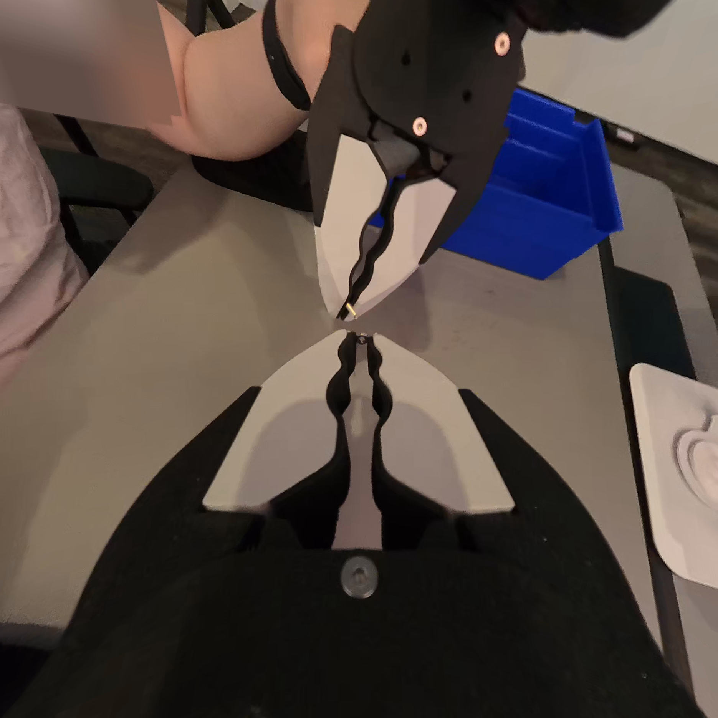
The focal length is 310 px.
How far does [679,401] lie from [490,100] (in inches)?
17.02

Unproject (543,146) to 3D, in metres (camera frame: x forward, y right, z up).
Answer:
(0.441, 0.263, 0.301)

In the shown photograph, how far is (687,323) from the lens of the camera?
0.434 meters

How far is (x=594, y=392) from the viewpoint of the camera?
35.3 cm

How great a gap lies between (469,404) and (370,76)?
135 mm

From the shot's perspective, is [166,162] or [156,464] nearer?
[156,464]

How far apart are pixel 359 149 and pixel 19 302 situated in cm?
37.7

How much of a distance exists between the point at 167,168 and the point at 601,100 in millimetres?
2818

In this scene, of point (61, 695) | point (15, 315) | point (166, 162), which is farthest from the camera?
point (166, 162)

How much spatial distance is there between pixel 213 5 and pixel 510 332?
1.999 meters

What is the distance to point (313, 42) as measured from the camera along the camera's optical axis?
6.03 inches

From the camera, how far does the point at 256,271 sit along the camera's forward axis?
0.334 m

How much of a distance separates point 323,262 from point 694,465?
17.38 inches

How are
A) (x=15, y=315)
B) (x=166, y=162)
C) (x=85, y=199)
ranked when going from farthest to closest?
(x=166, y=162)
(x=85, y=199)
(x=15, y=315)

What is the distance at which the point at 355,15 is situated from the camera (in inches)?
5.72

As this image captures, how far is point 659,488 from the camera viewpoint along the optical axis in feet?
1.029

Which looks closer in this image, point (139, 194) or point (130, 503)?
point (130, 503)

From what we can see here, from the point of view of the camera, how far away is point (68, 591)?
0.205m

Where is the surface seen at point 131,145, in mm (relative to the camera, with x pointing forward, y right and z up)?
(1362, -982, 921)

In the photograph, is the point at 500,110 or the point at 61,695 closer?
the point at 61,695

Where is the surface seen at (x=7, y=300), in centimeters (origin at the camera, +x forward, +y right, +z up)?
(29.9, -33.5, 5.5)

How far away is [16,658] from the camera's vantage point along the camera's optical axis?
181mm

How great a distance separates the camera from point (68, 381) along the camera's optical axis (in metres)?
0.257
